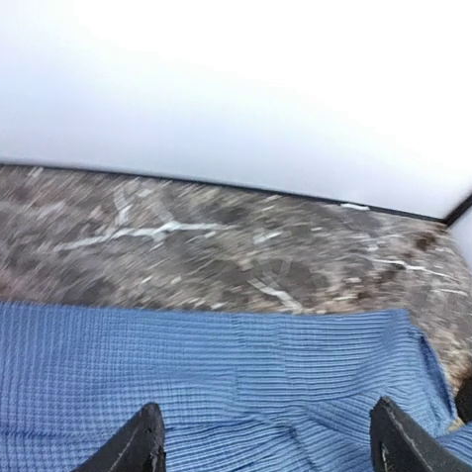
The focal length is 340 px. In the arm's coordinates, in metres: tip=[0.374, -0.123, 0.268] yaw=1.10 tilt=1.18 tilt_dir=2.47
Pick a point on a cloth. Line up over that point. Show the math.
Cloth: at (259, 393)
Going straight down, the gripper lands at: (151, 454)
Gap right in the picture ≈ 0.112 m
Gap up in the picture ≈ 0.080 m
Picture right, in the arm's axes = (cos(yaw), sin(yaw)) = (cos(1.10), sin(1.10)) = (0.454, 0.891)
Picture up, in the arm's axes = (-sin(yaw), cos(yaw)) = (-0.891, 0.454)
Move = gap right × picture right + gap up × picture up = 0.112 × (0.454, 0.891) + 0.080 × (-0.891, 0.454) = (-0.020, 0.136) m
Goal = tip + move = (0.374, -0.123) + (-0.020, 0.136) = (0.354, 0.013) m
Length of the move = √((-0.020)² + 0.136²) = 0.137 m
Already lined up (within 0.02 m)? 0.137 ≥ 0.02, so no
